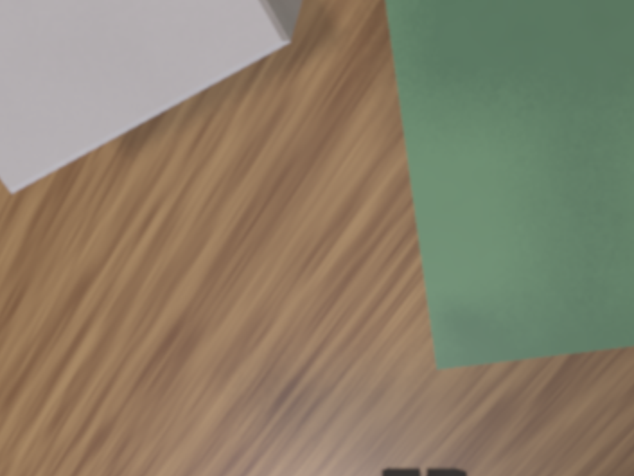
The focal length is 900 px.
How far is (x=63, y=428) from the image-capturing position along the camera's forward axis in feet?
0.749

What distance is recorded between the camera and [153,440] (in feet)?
0.751

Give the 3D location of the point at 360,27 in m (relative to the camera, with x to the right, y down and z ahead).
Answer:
(0.009, -0.042, 0.180)

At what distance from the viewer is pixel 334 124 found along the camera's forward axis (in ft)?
0.621

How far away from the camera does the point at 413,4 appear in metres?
0.174

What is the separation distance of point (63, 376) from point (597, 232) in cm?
13.0

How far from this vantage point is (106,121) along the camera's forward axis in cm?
13.7

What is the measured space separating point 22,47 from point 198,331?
0.097 m

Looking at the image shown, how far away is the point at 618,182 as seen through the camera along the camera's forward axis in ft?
0.619

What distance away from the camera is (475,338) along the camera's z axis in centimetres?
20.7

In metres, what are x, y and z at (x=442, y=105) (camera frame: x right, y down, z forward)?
(0.026, -0.027, 0.183)

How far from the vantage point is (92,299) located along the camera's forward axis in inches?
8.31

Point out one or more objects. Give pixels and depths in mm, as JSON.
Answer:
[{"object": "tile", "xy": [597, 105], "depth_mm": 181}]

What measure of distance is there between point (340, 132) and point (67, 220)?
64mm

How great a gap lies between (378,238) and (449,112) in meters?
0.034
